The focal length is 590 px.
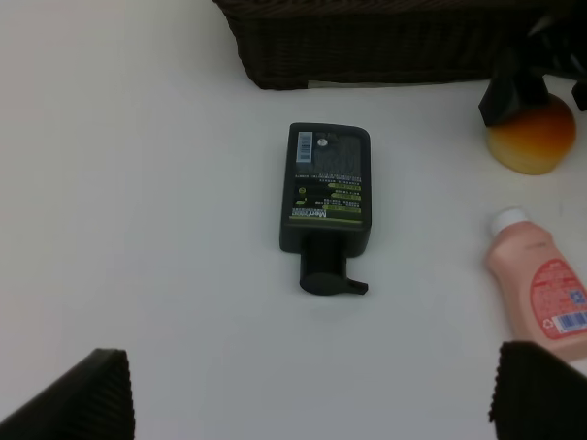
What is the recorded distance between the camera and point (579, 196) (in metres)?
0.477

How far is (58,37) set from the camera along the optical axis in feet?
1.796

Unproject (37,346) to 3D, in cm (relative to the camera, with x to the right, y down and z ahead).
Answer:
(-16.3, 8.1, 37.9)

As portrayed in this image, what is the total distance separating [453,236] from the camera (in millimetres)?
447

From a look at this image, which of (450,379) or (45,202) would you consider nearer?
(450,379)

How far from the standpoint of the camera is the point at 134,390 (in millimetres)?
366

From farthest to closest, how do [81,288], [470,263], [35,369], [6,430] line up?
1. [470,263]
2. [81,288]
3. [35,369]
4. [6,430]

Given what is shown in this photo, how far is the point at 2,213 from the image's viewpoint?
0.434m

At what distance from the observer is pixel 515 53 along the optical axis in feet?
1.406

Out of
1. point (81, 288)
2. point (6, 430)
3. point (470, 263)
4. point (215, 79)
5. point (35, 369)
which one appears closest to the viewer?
point (6, 430)

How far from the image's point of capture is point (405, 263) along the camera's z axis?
43.1 centimetres

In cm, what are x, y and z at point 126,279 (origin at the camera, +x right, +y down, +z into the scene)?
(-11.5, 4.1, 40.9)

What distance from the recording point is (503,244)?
415mm

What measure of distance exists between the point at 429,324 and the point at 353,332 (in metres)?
0.053

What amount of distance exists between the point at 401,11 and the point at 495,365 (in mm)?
269

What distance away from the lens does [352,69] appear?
1.680ft

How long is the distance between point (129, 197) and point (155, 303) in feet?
0.310

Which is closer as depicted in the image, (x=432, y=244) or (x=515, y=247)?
(x=515, y=247)

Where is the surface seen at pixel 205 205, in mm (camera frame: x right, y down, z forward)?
(-67, -11, 449)

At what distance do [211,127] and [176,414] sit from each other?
0.785ft

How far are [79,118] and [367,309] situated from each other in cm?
28.4

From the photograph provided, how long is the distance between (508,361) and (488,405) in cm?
28.6
